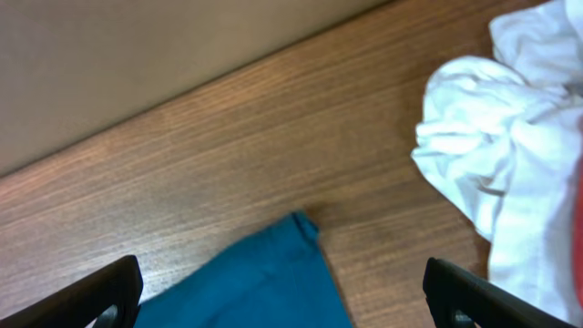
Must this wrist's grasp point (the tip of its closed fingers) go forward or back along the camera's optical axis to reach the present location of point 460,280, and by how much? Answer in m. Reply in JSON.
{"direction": "back", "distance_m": 0.018}

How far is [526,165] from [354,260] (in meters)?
0.102

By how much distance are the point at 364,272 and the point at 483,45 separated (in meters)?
0.155

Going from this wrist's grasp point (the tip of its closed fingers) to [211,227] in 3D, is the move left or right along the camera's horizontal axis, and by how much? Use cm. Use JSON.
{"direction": "left", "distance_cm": 4.9}

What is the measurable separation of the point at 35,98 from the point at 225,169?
0.359 ft

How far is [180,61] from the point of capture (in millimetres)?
173

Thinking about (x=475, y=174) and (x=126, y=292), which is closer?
(x=126, y=292)

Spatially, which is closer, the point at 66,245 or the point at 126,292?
the point at 126,292

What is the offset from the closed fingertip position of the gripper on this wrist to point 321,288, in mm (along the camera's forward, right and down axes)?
(77, 19, 38)

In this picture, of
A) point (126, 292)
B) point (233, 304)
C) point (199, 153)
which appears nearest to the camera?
point (126, 292)

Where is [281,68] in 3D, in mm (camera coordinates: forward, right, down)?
(198, -5, -63)

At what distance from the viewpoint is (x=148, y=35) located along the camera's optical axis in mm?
145

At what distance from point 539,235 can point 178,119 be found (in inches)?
8.69

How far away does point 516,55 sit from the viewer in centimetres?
16.2

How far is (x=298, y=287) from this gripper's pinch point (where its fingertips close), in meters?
0.088

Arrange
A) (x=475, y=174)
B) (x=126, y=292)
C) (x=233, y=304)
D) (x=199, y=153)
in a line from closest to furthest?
(x=126, y=292) → (x=475, y=174) → (x=233, y=304) → (x=199, y=153)

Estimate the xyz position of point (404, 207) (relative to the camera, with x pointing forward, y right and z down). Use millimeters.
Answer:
(172, 67, 26)

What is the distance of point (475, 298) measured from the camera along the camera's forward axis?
71 mm

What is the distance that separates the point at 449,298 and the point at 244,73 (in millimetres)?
173

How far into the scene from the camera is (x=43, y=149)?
0.211 meters

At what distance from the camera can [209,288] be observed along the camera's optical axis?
181 millimetres

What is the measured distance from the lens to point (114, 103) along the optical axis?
0.189 m

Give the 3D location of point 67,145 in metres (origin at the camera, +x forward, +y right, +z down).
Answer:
(0.216, -0.163, -0.013)

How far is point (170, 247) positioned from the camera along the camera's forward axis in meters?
0.191

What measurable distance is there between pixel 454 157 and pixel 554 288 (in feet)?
0.258

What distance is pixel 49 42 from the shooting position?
0.128m
